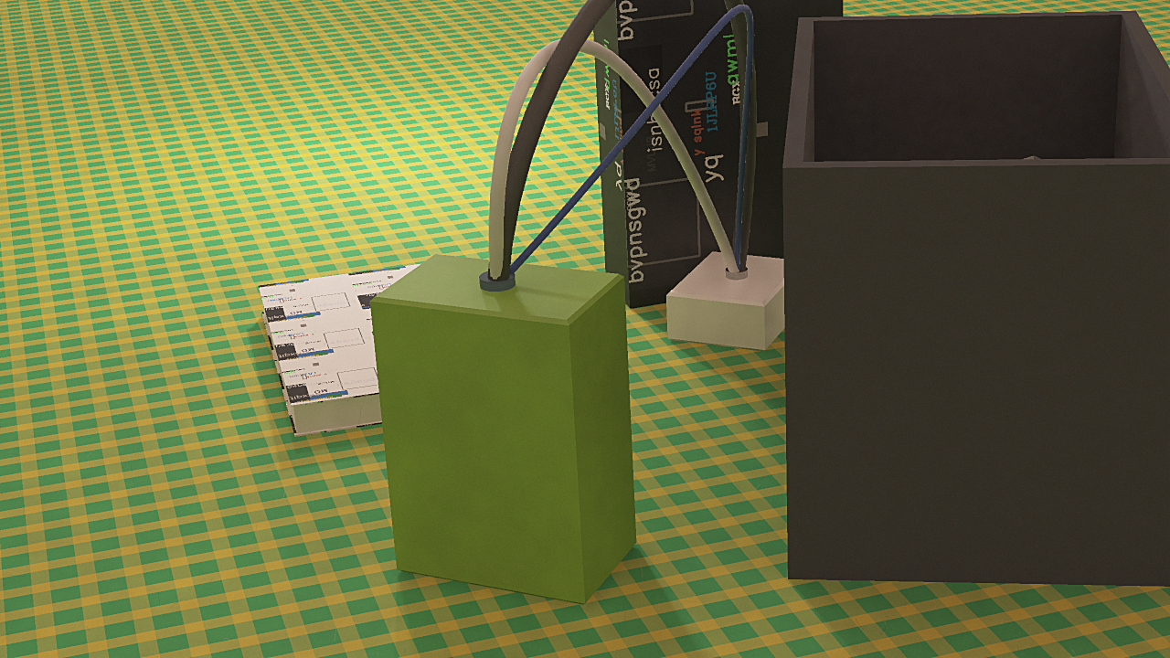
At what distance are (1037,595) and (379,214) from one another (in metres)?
0.752

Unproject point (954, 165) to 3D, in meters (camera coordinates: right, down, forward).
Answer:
(0.171, -0.075, 0.889)

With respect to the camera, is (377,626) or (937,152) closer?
(377,626)

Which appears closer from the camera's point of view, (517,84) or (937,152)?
(517,84)

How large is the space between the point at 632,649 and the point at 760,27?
0.518m

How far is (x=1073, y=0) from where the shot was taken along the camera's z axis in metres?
2.118

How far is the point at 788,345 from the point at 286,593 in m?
0.291

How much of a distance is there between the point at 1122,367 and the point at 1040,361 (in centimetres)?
3.8

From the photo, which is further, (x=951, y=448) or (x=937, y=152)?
(x=937, y=152)

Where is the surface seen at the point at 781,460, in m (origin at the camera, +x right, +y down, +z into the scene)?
(0.114, 0.076, 1.109)

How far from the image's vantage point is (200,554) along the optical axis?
1.040 m

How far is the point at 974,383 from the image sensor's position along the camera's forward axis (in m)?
0.929

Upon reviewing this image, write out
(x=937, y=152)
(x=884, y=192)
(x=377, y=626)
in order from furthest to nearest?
(x=937, y=152) → (x=377, y=626) → (x=884, y=192)

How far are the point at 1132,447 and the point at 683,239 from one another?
0.461m

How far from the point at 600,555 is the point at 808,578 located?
107 millimetres

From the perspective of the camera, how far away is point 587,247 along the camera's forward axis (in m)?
1.460

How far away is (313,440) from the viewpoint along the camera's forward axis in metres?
1.167

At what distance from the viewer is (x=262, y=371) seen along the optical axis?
4.163 ft

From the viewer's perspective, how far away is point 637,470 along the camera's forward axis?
110.7 centimetres

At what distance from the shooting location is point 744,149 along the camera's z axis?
1.186 metres

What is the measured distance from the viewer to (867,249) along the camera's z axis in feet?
2.984

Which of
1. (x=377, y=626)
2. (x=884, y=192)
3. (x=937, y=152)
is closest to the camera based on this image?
(x=884, y=192)

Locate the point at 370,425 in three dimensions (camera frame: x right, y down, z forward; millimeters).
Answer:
(-132, 59, 1182)
